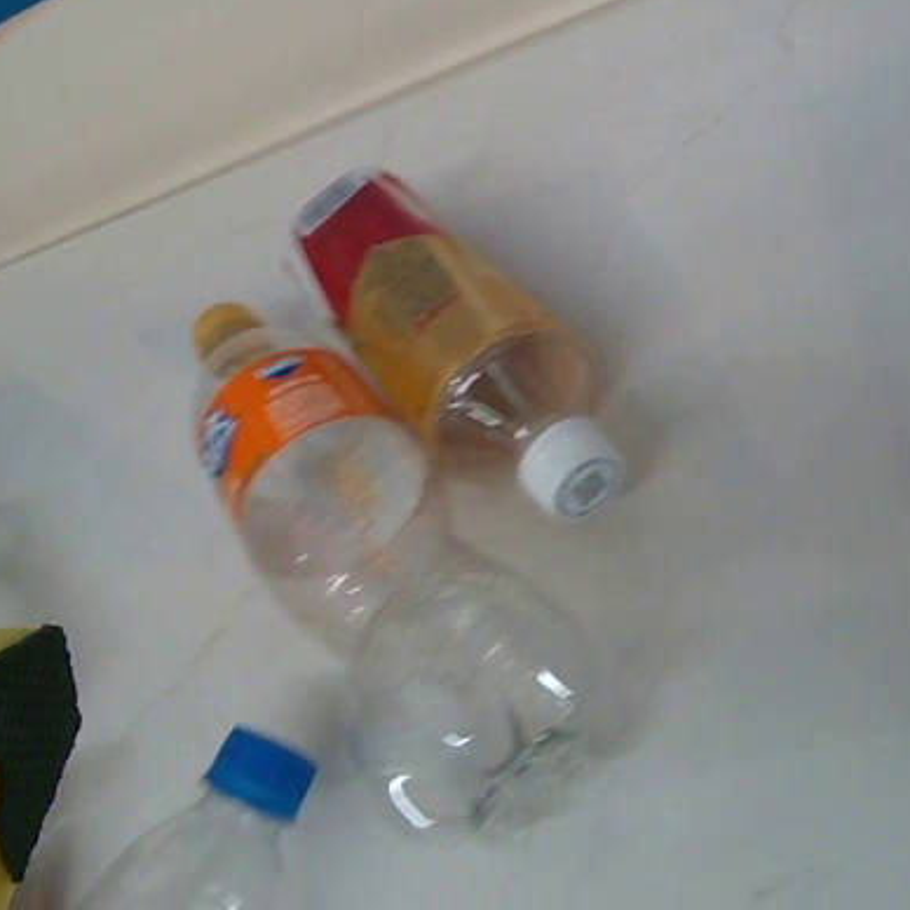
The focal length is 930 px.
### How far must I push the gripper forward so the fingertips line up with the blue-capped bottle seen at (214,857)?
119 mm

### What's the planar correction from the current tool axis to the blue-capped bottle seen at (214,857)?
97 mm to the left and 207 mm down

